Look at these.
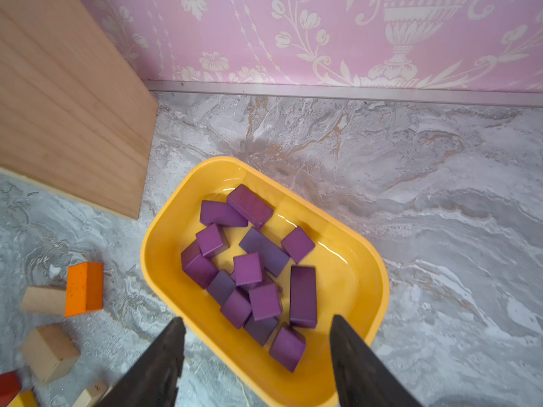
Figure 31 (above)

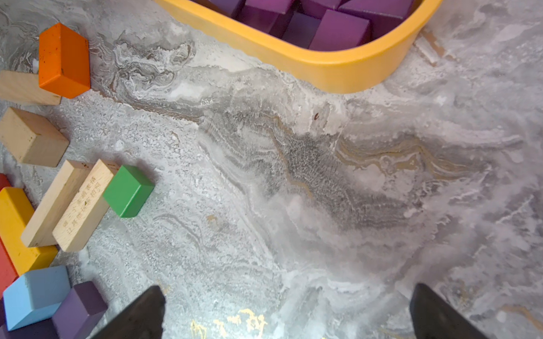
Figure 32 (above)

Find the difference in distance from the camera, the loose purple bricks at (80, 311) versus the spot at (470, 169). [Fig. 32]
6.6 cm

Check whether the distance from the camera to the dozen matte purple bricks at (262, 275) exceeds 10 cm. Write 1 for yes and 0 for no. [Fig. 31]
1

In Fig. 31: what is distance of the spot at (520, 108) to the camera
33.2 cm

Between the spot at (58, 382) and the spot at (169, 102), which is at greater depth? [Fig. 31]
The spot at (169, 102)

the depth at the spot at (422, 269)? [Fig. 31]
28.3 cm

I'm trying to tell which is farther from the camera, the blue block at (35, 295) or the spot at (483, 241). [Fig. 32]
The blue block at (35, 295)

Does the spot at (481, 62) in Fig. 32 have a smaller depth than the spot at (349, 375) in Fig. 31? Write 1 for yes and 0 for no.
0

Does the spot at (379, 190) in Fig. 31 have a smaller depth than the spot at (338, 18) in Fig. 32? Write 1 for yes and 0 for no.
0

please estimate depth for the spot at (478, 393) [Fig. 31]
24.7 cm

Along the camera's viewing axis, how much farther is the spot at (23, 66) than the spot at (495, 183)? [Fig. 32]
17.9 cm

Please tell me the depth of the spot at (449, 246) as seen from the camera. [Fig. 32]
14.2 cm

